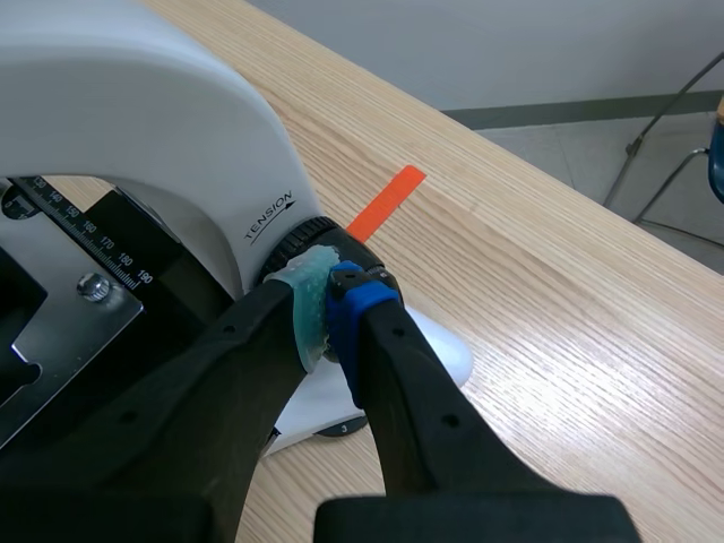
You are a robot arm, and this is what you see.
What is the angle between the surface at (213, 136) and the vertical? 5°.
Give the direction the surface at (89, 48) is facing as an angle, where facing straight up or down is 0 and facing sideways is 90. 61°.
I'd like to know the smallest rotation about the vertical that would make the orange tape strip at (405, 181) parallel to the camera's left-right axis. 50°.
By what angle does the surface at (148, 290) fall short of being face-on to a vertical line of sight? 19°.
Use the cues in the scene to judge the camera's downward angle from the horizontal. 65°.
